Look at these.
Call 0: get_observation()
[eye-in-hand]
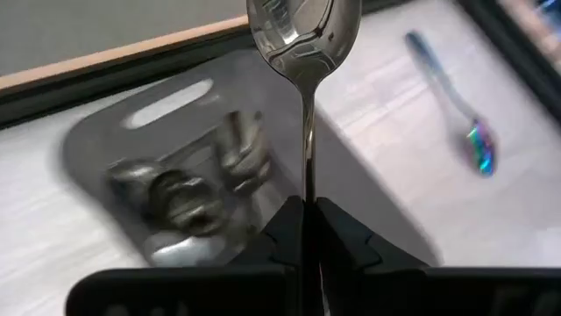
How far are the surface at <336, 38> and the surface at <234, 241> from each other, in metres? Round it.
About 0.16m

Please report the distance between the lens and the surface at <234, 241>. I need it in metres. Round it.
About 0.21m

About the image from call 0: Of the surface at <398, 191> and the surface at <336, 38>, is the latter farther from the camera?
Nope

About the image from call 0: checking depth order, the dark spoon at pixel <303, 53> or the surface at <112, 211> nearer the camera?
The dark spoon at pixel <303, 53>

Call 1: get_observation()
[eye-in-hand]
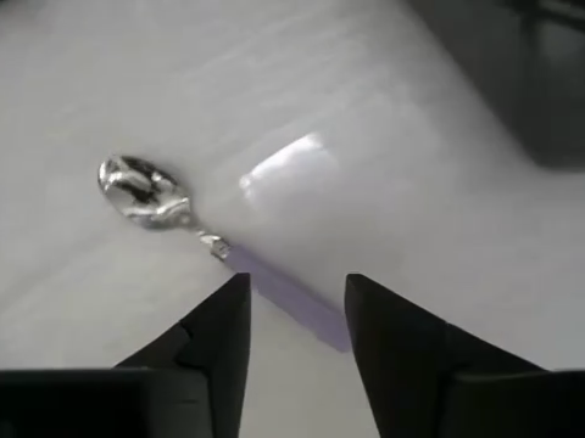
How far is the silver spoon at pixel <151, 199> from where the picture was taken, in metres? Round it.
About 0.20m

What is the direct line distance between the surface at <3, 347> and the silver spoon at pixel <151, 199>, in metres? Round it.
About 0.13m

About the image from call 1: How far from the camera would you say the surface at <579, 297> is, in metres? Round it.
About 0.22m

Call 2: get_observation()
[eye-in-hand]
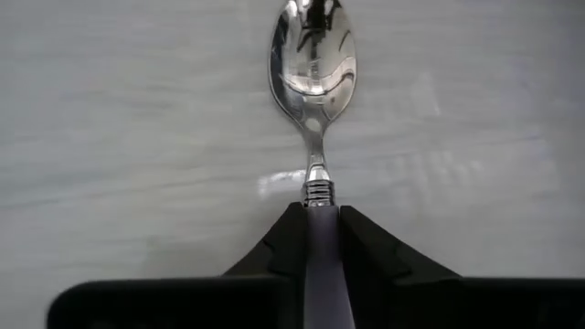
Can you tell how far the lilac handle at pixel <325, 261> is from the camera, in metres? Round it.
About 0.10m

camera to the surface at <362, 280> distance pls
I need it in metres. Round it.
About 0.08m

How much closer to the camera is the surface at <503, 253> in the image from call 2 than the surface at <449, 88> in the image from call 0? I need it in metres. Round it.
0.24m

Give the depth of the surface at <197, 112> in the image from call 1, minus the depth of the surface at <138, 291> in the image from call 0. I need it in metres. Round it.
0.18m

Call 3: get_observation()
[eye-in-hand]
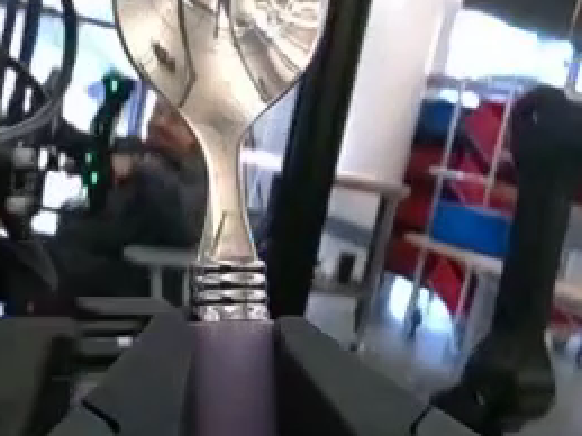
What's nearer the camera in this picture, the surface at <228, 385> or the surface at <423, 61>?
The surface at <228, 385>

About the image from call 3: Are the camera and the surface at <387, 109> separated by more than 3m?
Yep

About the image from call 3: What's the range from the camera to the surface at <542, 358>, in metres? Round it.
About 0.79m

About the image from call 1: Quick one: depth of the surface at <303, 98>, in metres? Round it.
About 0.22m

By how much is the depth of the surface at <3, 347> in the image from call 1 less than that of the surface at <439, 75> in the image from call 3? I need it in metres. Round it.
3.85m

